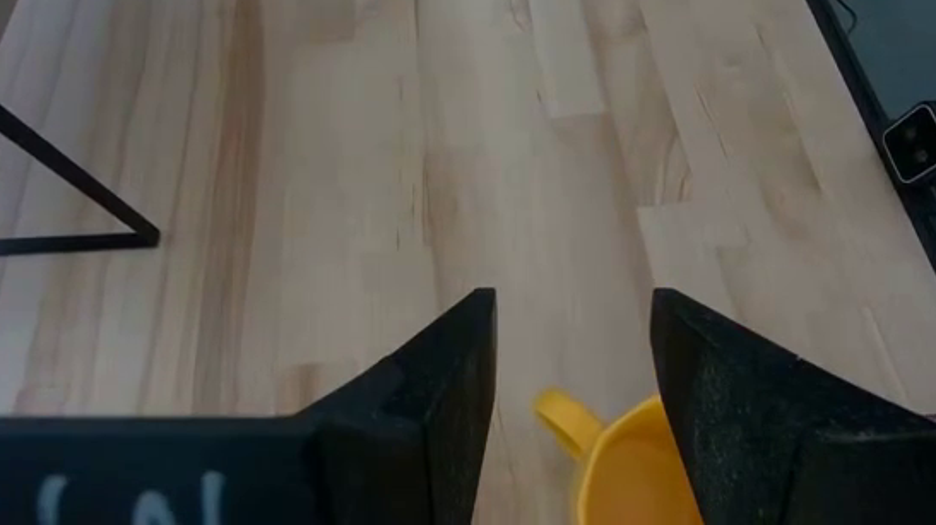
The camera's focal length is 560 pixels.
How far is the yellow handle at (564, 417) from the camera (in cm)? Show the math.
Actual size ≈ 3.3 cm
Endpoints: (541, 394), (593, 446)
Apparent size = √((593 − 541)² + (446 − 394)²) = 74 px
Depth = focal length × actual size ÷ apparent size = 560 × 3.3 ÷ 74 = 25.0 cm
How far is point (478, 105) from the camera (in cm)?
40.8
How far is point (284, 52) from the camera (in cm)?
41.6
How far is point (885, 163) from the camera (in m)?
0.41
